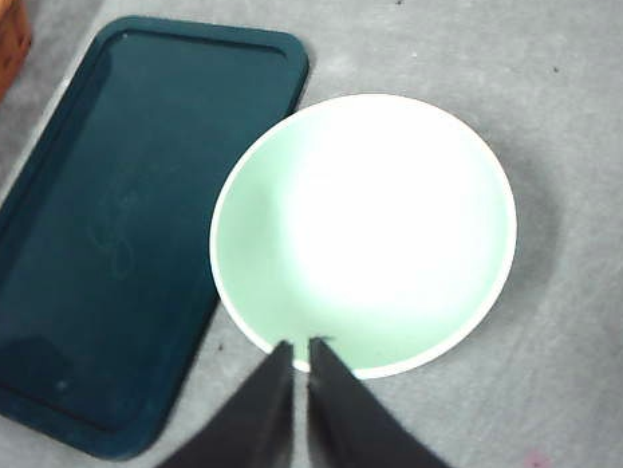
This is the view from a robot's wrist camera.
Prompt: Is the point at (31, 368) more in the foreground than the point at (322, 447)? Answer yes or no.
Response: no

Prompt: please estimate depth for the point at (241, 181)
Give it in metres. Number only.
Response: 0.300

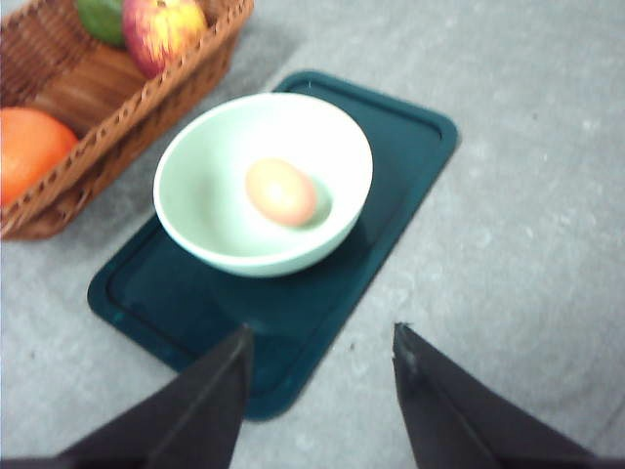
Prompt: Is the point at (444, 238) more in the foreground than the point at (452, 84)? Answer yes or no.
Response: yes

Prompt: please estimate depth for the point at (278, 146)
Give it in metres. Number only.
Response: 0.324

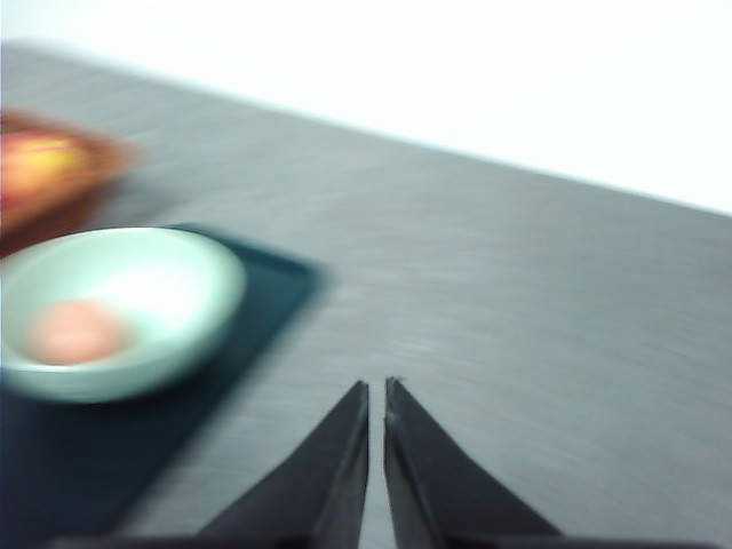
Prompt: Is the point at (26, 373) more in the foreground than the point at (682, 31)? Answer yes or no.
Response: yes

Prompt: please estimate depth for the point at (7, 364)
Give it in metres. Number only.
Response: 0.258

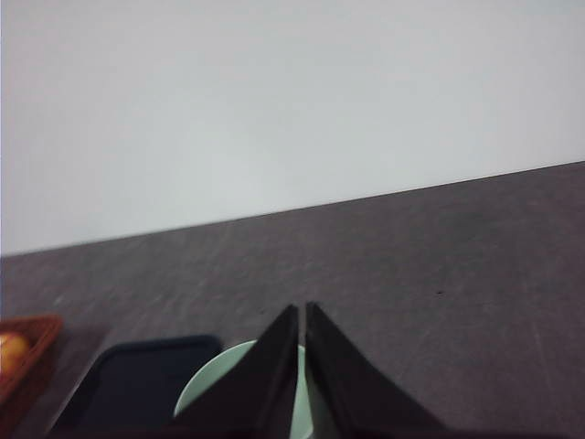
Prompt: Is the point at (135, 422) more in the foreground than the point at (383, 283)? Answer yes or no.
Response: yes

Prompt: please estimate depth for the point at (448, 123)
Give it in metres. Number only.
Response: 0.693

